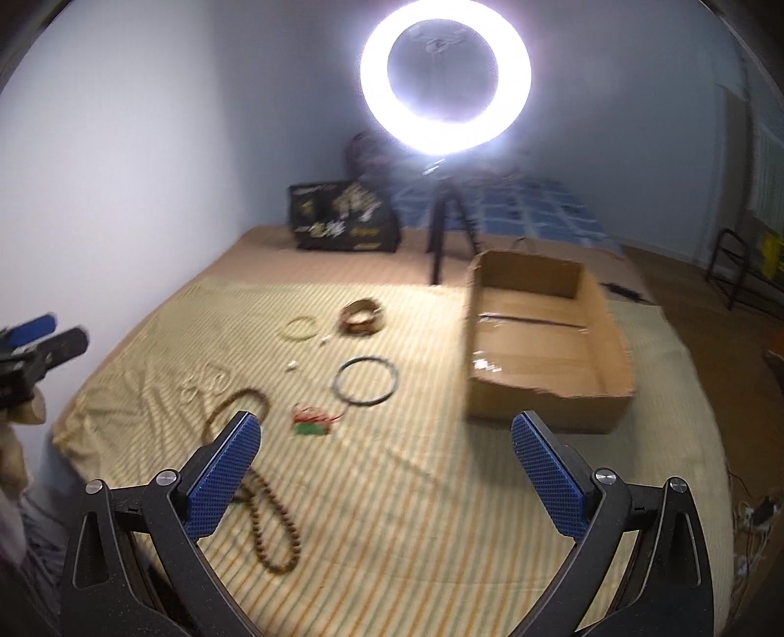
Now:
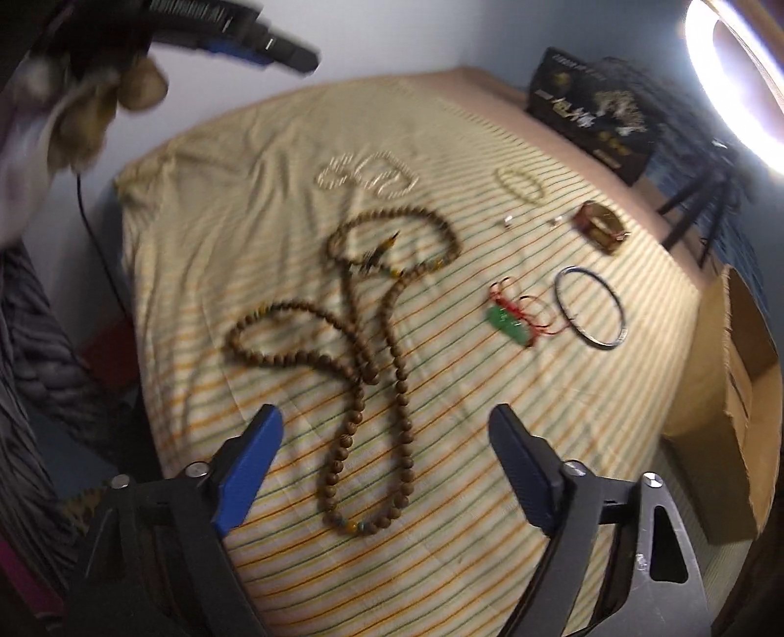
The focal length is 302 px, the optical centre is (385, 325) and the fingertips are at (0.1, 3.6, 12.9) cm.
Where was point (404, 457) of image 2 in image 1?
[287, 521]
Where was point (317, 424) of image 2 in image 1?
[242, 527]
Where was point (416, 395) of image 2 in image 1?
[279, 490]
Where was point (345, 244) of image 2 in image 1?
[212, 433]
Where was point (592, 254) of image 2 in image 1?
[358, 344]
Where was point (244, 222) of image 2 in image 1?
[155, 444]
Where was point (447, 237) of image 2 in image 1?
[261, 400]
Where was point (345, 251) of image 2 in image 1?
[213, 437]
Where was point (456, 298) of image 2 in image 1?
[277, 431]
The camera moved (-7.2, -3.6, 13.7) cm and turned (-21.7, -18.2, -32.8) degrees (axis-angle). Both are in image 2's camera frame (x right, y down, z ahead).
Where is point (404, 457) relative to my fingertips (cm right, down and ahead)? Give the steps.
In image 1: (287, 521)
Lens distortion: too large to triangulate
Depth ≈ 13.6 cm
Right of the camera ≈ 0.9 cm
Down from the camera ≈ 6.4 cm
Offset = (right, down, depth) − fingertips = (0.9, 6.4, 13.6) − (0.1, 3.6, 12.9) = (0.8, 2.8, 0.7) cm
Between the fingers? no
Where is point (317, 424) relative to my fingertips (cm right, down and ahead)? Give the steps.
In image 1: (242, 527)
Lens distortion: too large to triangulate
Depth ≈ 14.0 cm
Right of the camera ≈ -3.3 cm
Down from the camera ≈ 4.8 cm
Offset = (right, down, depth) − fingertips = (-3.3, 4.8, 14.0) − (0.1, 3.6, 12.9) = (-3.4, 1.2, 1.1) cm
Between the fingers? maybe
